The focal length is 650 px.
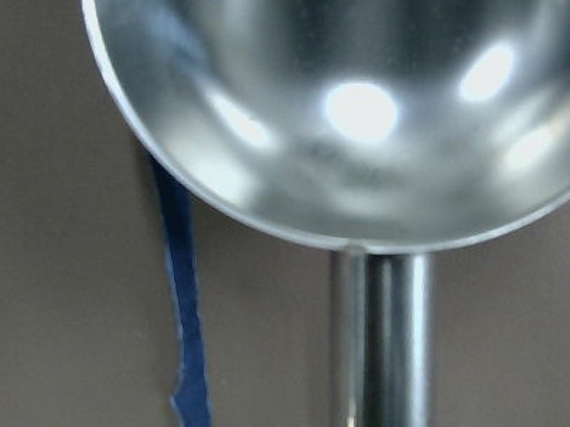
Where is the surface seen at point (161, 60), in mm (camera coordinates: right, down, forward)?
(-23, -29, 125)

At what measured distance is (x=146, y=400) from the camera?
167 mm

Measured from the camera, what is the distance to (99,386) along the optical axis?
0.548 ft

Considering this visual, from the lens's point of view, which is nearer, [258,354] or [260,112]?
[260,112]

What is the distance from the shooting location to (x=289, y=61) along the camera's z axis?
13.5 cm

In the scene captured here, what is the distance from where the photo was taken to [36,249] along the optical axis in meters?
0.160

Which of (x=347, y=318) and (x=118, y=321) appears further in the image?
(x=118, y=321)

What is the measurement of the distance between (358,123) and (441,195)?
0.91 inches

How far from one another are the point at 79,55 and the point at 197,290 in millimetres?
60

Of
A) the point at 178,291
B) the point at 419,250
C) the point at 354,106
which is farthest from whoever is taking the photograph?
the point at 178,291

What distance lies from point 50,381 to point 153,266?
4.1cm

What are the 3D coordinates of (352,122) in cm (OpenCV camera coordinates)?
(1.4, -1.9, 13.4)

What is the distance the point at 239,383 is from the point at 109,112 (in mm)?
73

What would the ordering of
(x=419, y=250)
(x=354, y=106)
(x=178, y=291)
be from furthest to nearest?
(x=178, y=291) → (x=354, y=106) → (x=419, y=250)

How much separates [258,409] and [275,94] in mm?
81

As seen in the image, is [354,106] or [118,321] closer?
[354,106]

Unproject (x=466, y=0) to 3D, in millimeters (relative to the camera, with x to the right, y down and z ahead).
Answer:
(37, -43, 133)

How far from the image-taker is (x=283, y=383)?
0.539ft

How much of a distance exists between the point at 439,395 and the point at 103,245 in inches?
3.59

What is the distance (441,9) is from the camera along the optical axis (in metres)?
0.134

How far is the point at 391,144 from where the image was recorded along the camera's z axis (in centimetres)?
13.2

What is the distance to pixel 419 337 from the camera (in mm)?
116

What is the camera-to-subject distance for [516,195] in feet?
0.393
